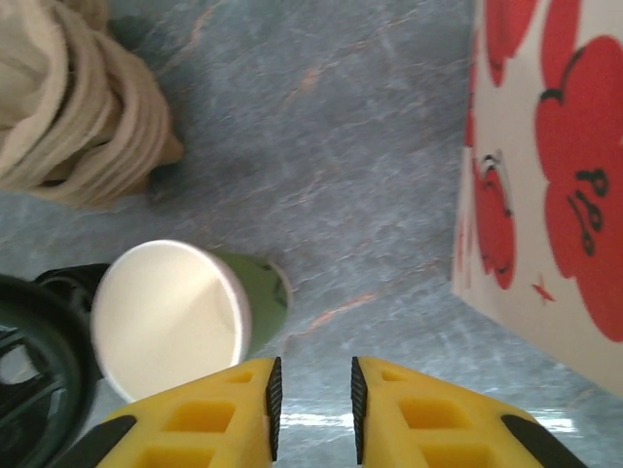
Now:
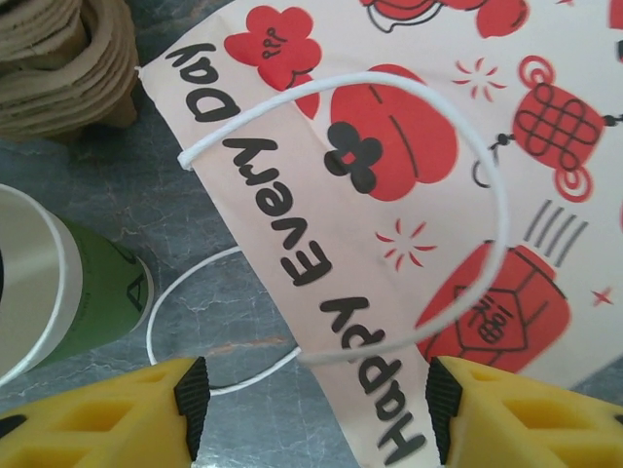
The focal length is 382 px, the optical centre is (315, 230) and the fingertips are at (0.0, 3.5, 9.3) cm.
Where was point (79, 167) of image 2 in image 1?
[158, 207]
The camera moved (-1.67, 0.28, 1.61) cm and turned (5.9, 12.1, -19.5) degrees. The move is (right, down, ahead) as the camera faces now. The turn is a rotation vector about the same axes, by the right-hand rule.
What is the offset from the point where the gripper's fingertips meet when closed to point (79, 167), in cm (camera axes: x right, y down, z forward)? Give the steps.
Same point in image 1: (158, 207)
Lens distortion: small, but the point shifts too little to triangulate reliably
Estimated depth ~ 27.6 cm
Right of the camera ~ -17.3 cm
Down from the camera ~ -4.6 cm
From the fingertips = (right, down, depth) - fingertips = (-17.3, -4.6, 27.6) - (0.0, 3.5, 9.3) = (-17.3, -8.1, 18.3) cm
Between the fingers? no
